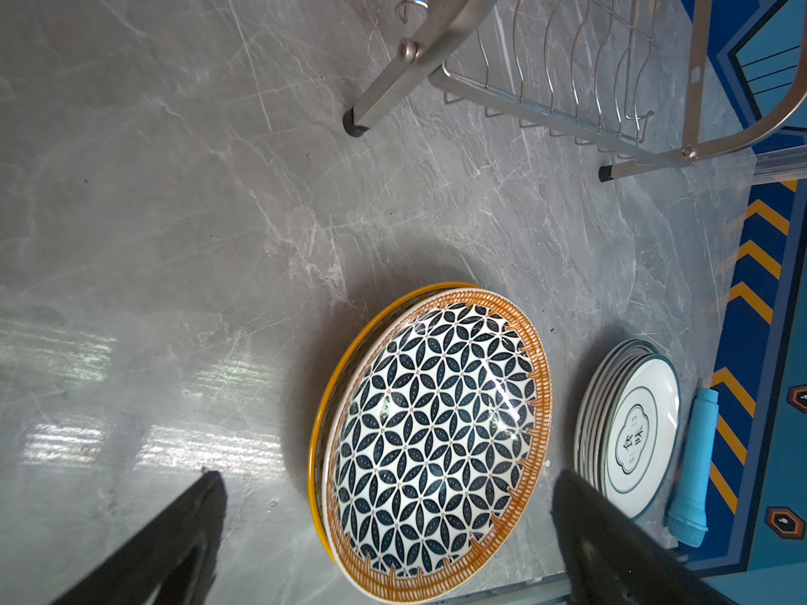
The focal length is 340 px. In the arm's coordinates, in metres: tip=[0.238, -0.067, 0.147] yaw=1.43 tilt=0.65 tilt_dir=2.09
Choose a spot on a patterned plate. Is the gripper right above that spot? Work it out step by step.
Patterned plate: at (439, 433)
Spot straight below the gripper: (272, 367)
Error right in the image ≈ 0.123 m
Error up in the image ≈ -0.065 m
Image right, in the arm's axes = (cos(yaw), sin(yaw)) = (cos(1.43), sin(1.43)) = (0.140, 0.990)
Image up, in the arm's axes = (-sin(yaw), cos(yaw)) = (-0.990, 0.140)
Move = error right × image right + error up × image up = 0.123 × (0.140, 0.990) + (-0.065) × (-0.990, 0.140) = (0.082, 0.113) m
New position = tip + move = (0.238, -0.067) + (0.082, 0.113) = (0.320, 0.046) m
Distance to move = √(0.082² + 0.113²) = 0.140 m
Lined up (within 0.02 m)? 0.140 ≥ 0.02, so no
